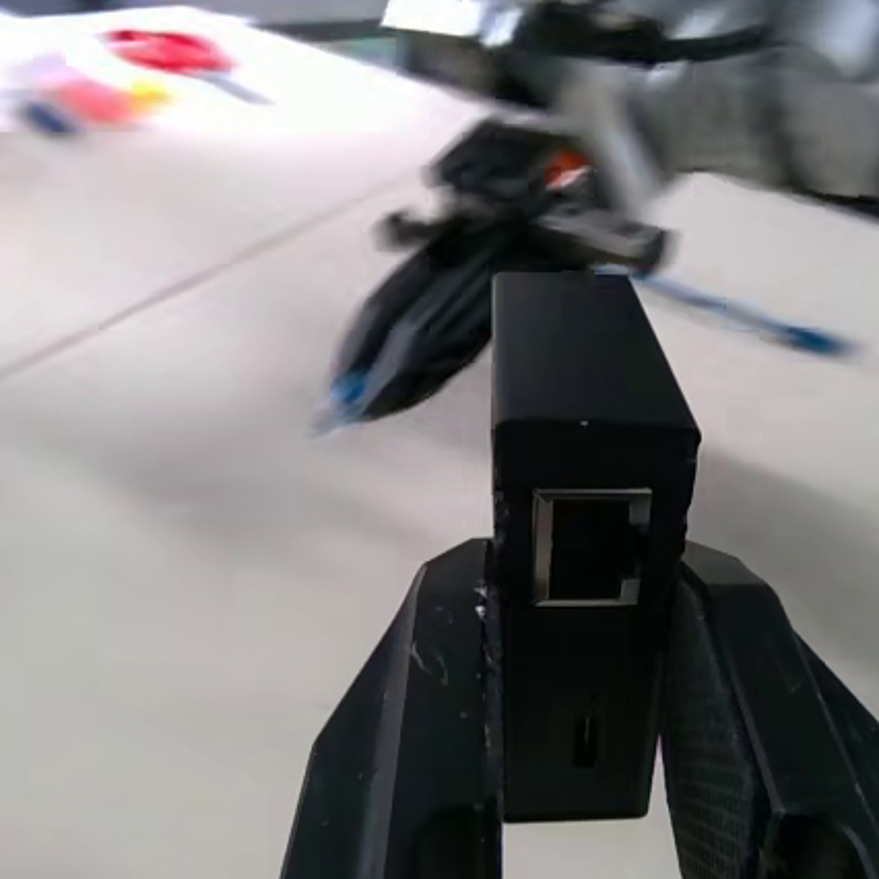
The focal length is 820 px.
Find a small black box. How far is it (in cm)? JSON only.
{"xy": [587, 496], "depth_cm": 8.1}
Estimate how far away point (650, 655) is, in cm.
8.6
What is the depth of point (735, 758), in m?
0.063
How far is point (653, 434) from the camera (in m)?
0.078
